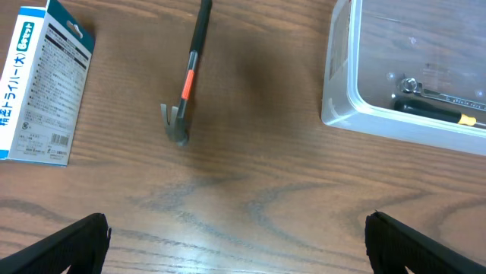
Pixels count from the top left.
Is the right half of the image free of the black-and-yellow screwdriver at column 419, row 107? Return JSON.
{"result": "no"}
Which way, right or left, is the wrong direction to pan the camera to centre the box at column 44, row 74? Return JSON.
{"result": "right"}
